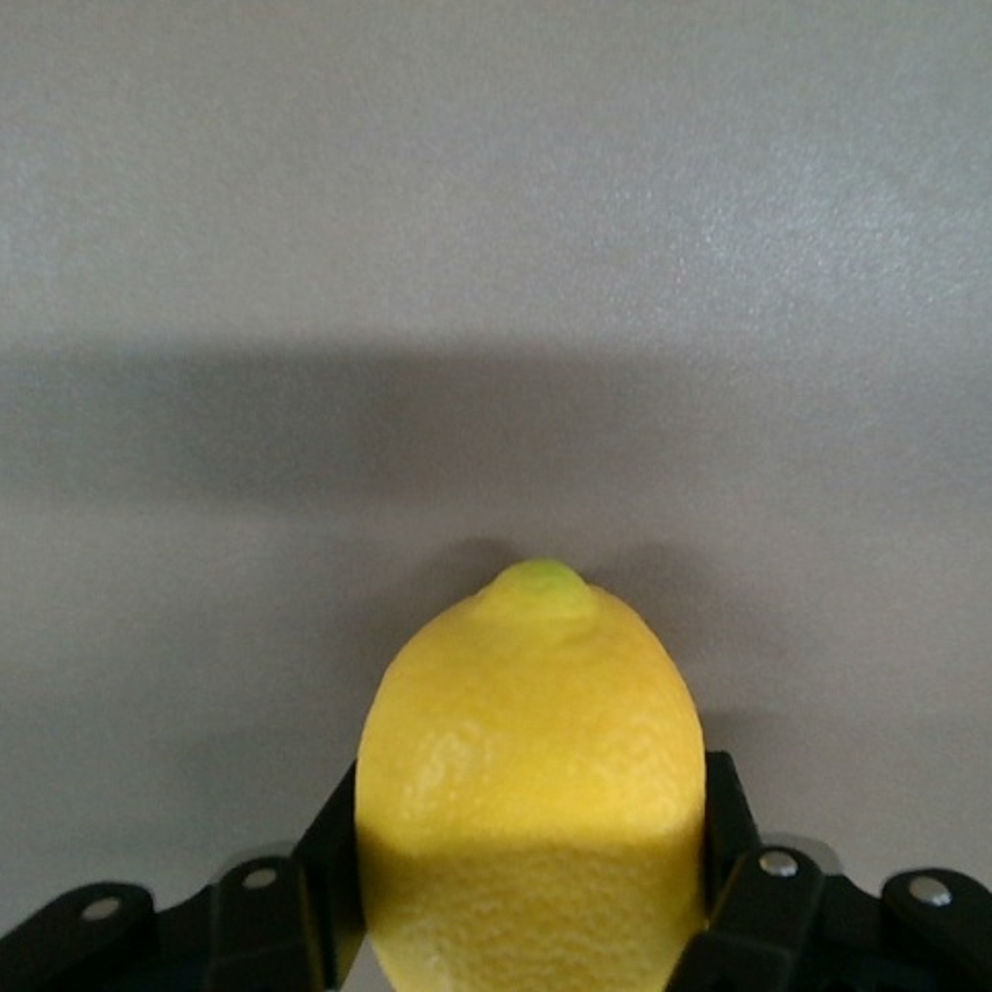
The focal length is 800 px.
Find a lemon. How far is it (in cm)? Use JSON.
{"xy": [532, 773], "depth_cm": 11.2}
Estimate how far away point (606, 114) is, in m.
0.143
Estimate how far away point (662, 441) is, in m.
0.155
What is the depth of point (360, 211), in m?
0.146
